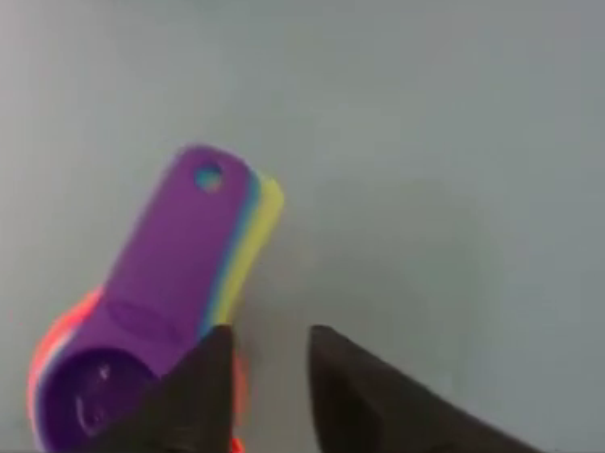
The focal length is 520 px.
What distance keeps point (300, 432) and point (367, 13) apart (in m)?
0.20

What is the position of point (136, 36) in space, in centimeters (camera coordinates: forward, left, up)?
(25.4, 8.2, 9.4)

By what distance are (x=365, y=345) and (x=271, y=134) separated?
0.350 feet

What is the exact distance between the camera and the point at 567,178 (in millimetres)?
240

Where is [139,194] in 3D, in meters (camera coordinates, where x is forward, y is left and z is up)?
(0.252, 0.081, 0.016)

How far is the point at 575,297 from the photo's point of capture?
23.8 centimetres

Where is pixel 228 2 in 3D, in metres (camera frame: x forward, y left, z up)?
(0.251, 0.036, 0.106)

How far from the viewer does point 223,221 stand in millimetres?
185

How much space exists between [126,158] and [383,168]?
0.12m

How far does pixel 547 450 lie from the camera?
9.34 inches

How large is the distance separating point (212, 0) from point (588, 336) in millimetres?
225

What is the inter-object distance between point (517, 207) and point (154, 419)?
8.33 inches

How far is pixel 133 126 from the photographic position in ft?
0.83

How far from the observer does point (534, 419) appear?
0.780ft

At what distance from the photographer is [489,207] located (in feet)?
0.79

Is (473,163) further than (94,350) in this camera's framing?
Yes

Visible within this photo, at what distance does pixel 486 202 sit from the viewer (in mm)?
241

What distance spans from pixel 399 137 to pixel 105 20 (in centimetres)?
15.4

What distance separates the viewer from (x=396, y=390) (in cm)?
7.7
